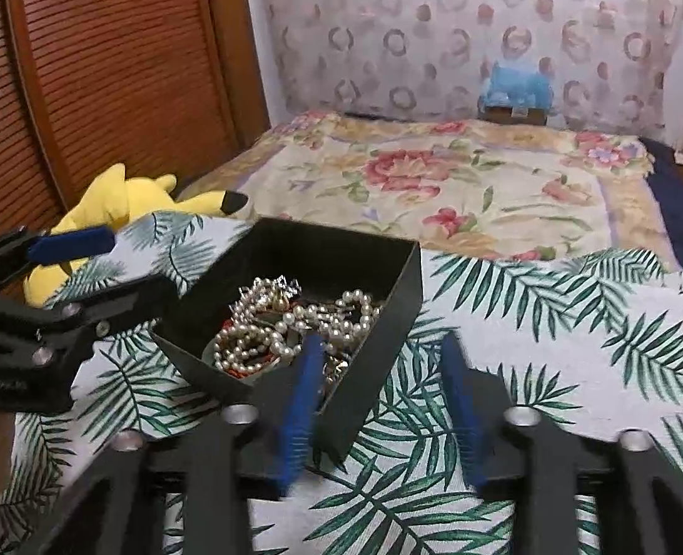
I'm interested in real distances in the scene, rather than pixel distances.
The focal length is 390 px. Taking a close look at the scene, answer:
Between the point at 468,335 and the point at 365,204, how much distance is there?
2.404ft

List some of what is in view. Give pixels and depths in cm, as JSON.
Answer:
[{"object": "black open box", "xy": [389, 310], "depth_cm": 20.5}, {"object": "yellow plush toy", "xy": [133, 201], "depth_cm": 69.0}, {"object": "floral blanket", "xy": [477, 182], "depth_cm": 96.2}, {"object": "palm-leaf cloth", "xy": [571, 345], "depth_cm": 21.6}]

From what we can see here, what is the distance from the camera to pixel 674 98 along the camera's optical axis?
4.042ft

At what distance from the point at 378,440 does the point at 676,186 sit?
117.8 cm

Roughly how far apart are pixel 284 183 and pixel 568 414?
1010 millimetres

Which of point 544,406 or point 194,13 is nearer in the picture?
point 544,406

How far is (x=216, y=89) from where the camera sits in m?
1.225

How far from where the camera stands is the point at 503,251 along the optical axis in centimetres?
72.1

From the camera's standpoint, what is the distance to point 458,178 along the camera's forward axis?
992 mm

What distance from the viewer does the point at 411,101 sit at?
75.84 inches

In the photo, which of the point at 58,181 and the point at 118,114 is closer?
the point at 58,181

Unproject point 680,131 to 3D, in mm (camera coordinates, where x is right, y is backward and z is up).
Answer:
(1748, -1314, 729)

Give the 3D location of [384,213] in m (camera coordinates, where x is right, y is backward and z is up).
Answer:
(0.102, -0.898, 0.152)

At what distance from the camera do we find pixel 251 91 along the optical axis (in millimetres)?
2090

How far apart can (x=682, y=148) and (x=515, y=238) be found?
1.661 m

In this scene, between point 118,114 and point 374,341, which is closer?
point 374,341

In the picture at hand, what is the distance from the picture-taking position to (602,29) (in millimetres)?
1230

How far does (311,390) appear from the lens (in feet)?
0.315
